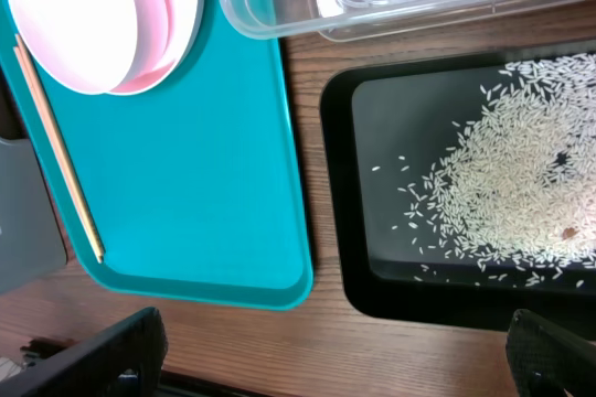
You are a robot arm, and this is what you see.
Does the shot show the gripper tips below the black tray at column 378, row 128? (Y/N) Y.
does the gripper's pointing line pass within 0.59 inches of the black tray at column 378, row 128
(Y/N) N.
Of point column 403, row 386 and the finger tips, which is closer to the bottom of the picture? Point column 403, row 386.
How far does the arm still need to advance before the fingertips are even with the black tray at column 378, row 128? 192 millimeters.
